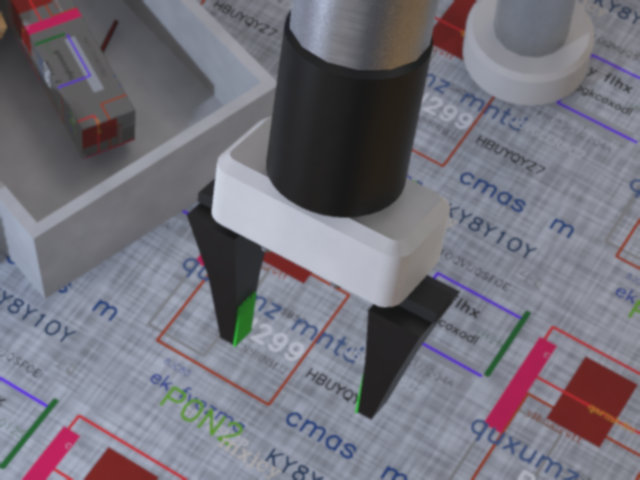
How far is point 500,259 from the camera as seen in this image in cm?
126.3

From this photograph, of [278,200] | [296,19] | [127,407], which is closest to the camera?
[296,19]

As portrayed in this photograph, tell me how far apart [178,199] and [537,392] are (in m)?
0.277

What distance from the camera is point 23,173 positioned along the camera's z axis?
1.288 metres

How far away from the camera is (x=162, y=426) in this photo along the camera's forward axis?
118.8cm

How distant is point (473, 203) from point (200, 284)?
0.200 meters

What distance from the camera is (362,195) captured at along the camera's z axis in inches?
28.37

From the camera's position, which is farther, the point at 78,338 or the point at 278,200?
the point at 78,338

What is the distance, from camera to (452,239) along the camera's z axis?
50.04 inches

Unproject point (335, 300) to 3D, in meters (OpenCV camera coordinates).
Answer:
(0.010, 0.041, 1.242)

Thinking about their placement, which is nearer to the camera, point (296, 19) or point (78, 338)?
point (296, 19)

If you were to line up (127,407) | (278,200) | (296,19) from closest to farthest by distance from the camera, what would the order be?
(296,19)
(278,200)
(127,407)

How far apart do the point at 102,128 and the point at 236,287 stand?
18.97 inches

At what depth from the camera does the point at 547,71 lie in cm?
130.8

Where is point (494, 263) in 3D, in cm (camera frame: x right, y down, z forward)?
(11.9, 1.6, 126.1)

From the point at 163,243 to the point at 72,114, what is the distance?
0.108 meters

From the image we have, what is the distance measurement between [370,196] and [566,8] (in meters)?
0.595

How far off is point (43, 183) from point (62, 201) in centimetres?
2.1

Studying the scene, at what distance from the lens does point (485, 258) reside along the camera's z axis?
1263 millimetres

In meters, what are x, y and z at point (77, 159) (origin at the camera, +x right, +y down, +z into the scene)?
(-0.170, -0.057, 1.295)

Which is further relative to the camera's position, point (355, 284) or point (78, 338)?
point (78, 338)

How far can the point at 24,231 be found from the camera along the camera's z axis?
3.879 ft

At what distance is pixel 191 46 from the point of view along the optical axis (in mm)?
1312
